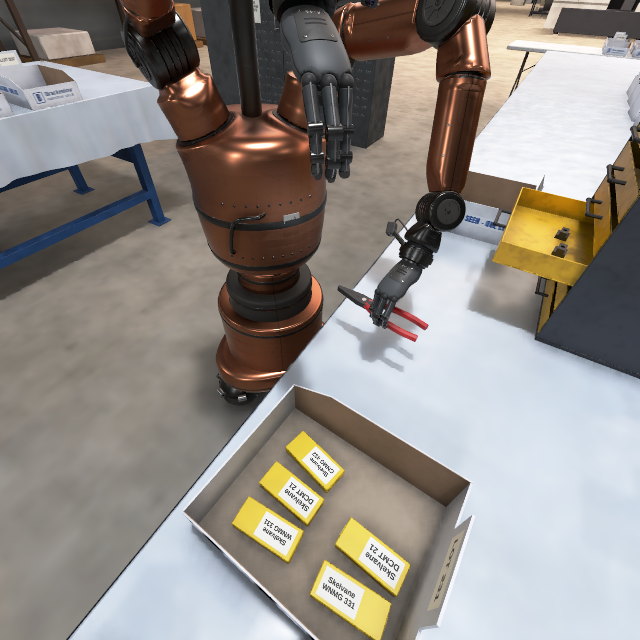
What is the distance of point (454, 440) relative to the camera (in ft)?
2.031

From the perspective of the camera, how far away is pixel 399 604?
17.82 inches

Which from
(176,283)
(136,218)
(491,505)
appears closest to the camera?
(491,505)

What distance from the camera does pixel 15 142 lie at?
5.070 ft

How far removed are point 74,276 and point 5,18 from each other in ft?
26.042

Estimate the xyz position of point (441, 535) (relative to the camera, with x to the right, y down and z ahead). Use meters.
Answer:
(0.170, 0.301, 0.469)

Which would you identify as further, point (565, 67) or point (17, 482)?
point (565, 67)

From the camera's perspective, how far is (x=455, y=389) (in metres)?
0.697

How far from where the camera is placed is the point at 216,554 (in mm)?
488

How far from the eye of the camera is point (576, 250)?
2.566 feet

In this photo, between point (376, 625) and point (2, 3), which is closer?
point (376, 625)

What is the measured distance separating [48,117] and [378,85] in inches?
116.30

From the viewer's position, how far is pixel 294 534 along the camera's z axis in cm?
48.9

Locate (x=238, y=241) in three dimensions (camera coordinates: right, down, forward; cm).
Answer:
(-21.3, -20.5, 87.5)

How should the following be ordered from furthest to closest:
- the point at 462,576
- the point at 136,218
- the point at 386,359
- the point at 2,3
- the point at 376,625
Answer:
the point at 2,3
the point at 136,218
the point at 386,359
the point at 462,576
the point at 376,625

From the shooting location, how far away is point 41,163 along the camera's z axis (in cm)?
165.8

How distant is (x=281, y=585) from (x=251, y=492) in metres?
0.132

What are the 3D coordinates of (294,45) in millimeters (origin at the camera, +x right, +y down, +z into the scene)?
(-22, -240, 294)

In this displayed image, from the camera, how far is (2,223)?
245.5 cm

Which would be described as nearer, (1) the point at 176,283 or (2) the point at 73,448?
(2) the point at 73,448

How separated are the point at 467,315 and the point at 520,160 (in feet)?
3.988

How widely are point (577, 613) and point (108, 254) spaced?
2627 millimetres

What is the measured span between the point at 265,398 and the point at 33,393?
4.707 ft
